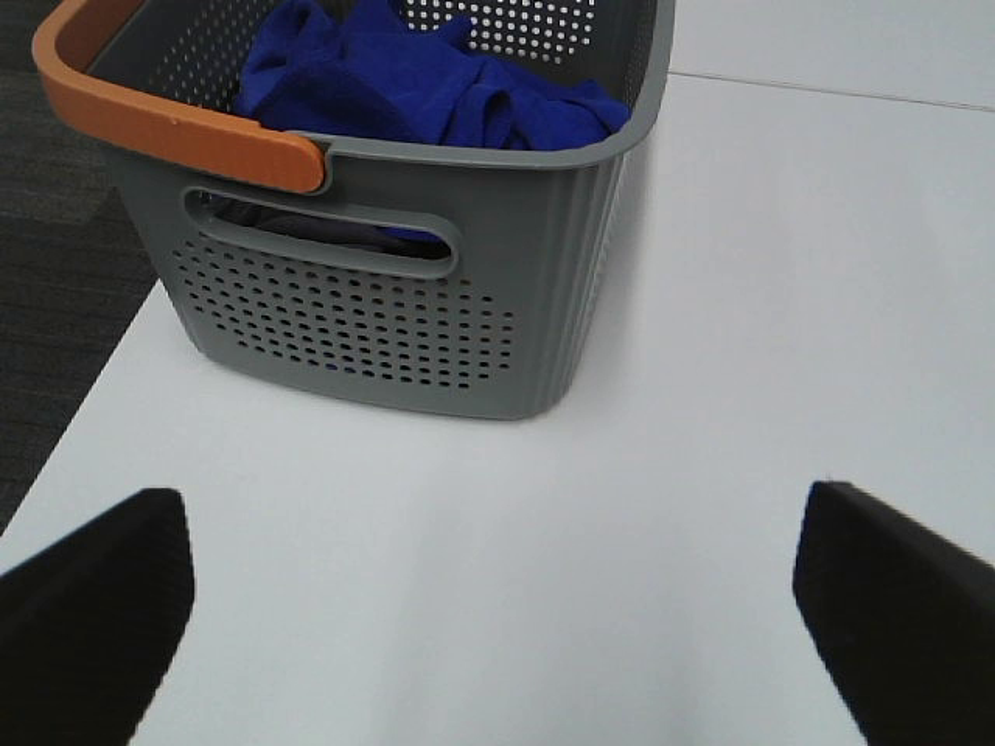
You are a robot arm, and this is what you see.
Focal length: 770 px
Operator: To close the horizontal gap between the orange handle and the gripper by moving only the gripper, should it be shifted right or left?
Robot: left
Operator: Pushed sideways the short way to the frame's border, which border does the orange handle hit, left or right?
Robot: left
